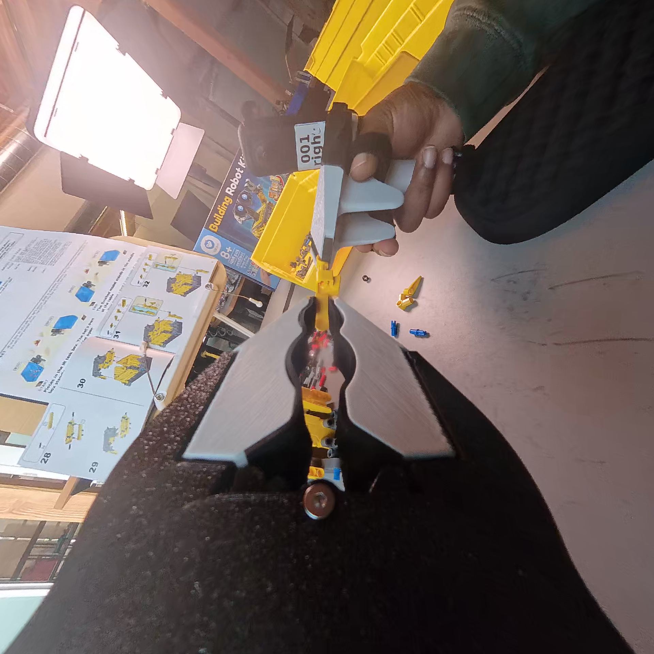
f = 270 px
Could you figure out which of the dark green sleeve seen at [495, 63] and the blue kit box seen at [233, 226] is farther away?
blue kit box
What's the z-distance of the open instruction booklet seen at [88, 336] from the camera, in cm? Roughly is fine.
42
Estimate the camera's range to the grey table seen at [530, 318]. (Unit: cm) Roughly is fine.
17
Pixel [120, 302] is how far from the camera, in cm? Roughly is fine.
45
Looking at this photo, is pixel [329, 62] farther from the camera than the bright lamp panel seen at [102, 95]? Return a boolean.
True
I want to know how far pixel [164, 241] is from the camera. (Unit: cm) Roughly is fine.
355
